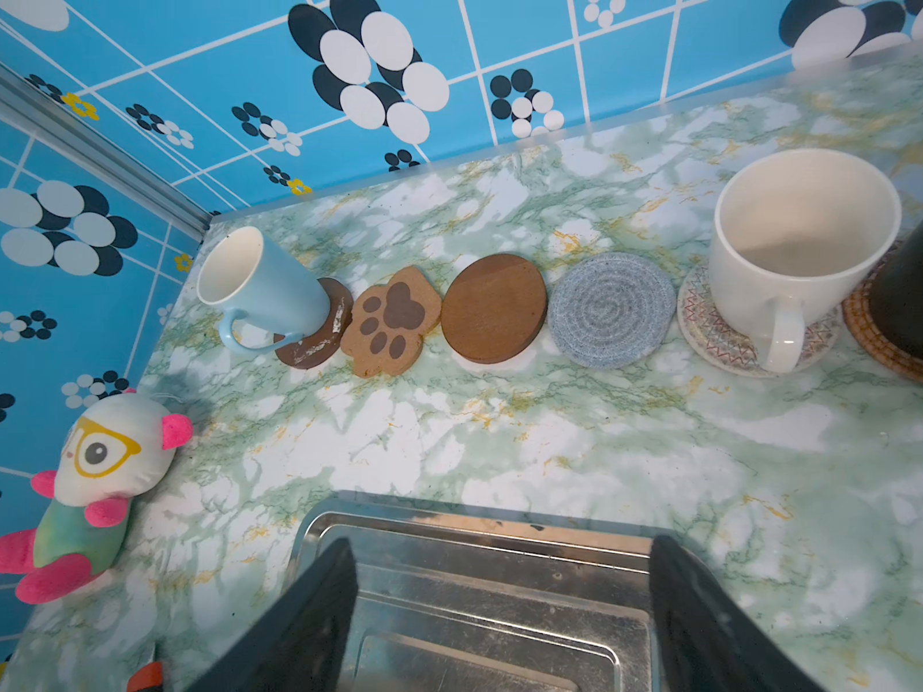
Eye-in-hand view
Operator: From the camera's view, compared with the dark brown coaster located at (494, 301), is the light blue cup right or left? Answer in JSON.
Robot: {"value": "left"}
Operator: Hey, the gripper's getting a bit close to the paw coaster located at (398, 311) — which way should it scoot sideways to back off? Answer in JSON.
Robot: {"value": "right"}
